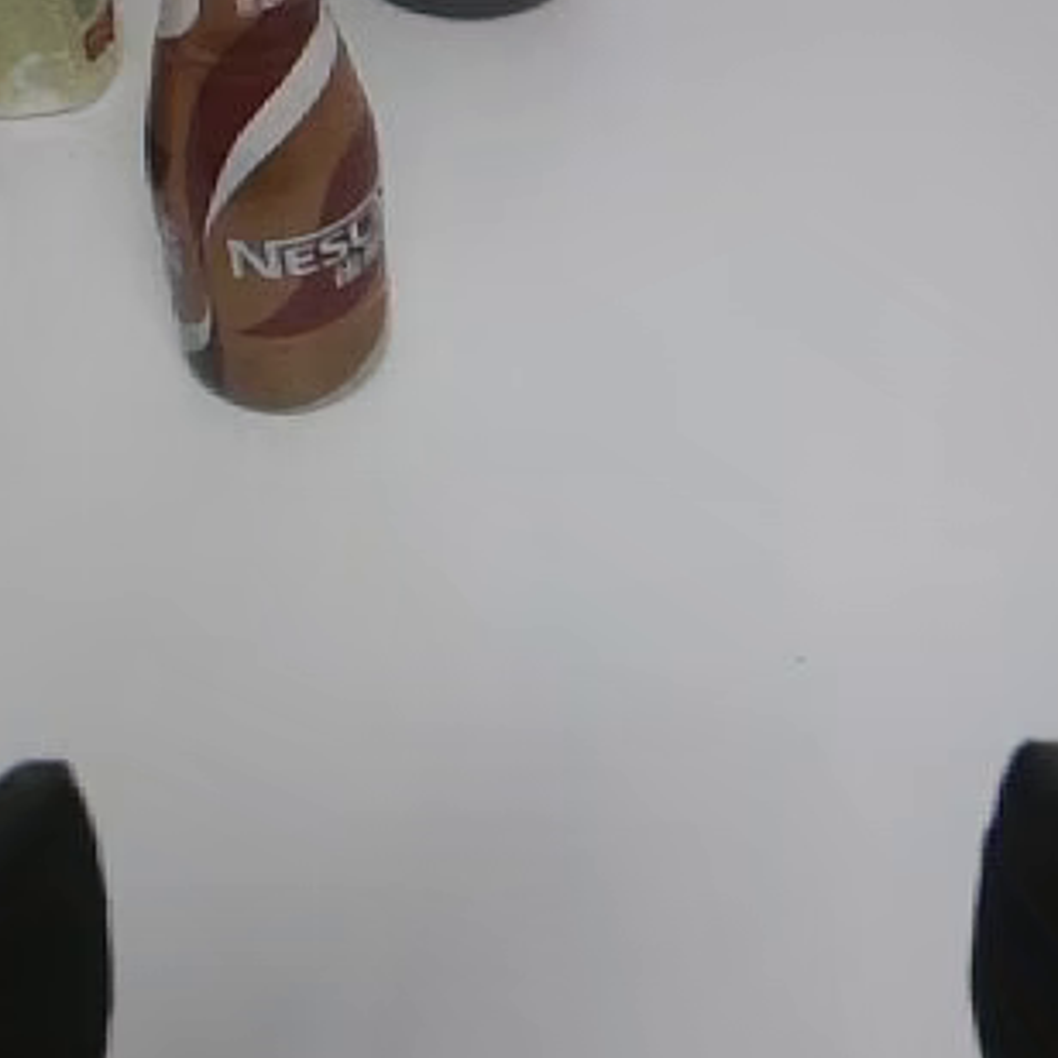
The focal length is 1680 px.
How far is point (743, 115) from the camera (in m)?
0.52
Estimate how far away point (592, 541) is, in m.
0.42
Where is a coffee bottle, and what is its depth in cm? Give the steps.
Pixel: (262, 149)
Endpoints: (151, 97), (360, 84)
Size in the image = √((360 - 151)² + (97 - 84)²) = 209 px
True size ≈ 4.7 cm
Distance = focal length × true size / size in the image = 1680 × 4.7 / 209 = 37.8 cm
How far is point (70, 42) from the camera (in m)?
0.50
